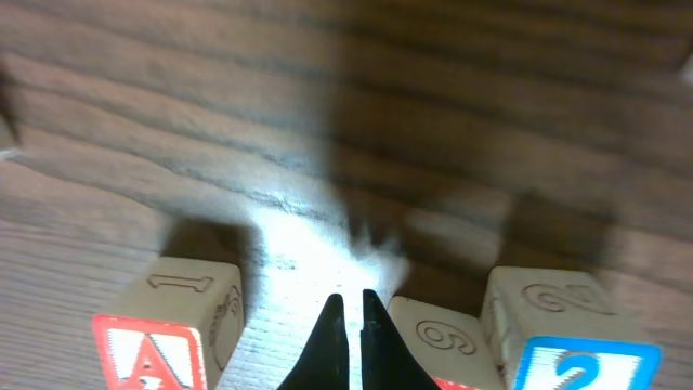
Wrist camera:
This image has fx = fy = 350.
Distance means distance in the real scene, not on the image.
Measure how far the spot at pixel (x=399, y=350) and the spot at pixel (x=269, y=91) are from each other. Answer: 7.2 cm
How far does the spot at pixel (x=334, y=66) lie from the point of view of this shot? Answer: 9.3 cm
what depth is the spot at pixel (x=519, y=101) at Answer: 9.1 cm
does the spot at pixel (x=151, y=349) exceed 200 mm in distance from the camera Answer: nope
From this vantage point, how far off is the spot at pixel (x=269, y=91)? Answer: 9.7 cm
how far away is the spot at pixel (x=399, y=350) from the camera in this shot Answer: 6.3 cm
